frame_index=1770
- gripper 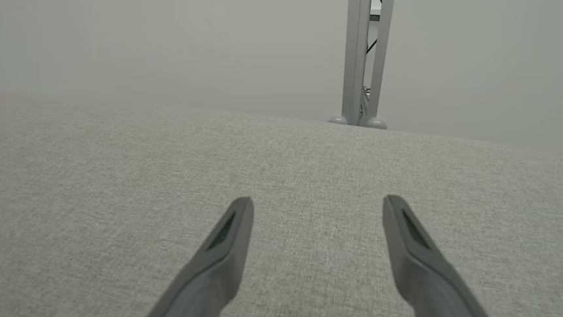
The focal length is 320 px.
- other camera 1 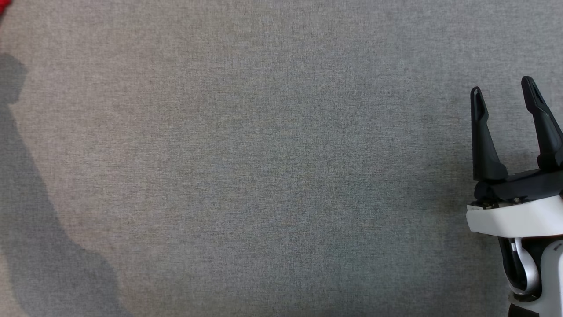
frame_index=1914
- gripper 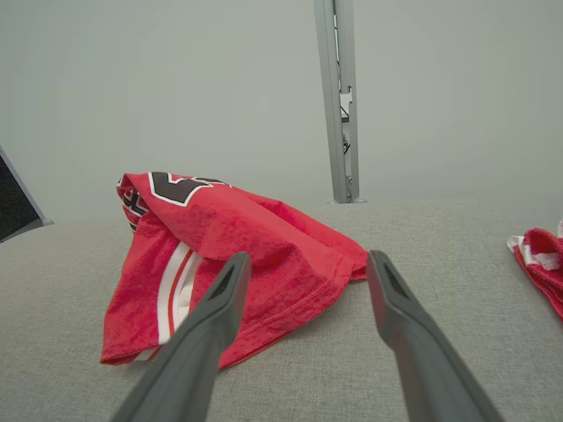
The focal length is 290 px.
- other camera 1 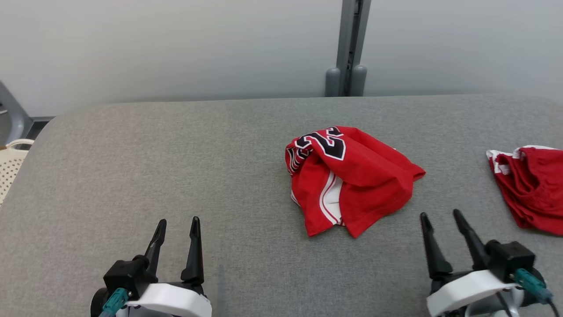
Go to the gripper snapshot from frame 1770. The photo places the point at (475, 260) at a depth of 6.3 inches.
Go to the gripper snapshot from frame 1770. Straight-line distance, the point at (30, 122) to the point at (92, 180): 6.0 inches.
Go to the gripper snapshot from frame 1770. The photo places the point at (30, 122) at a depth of 12.6 inches.
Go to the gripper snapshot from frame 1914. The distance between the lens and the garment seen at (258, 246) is 8.3 inches.
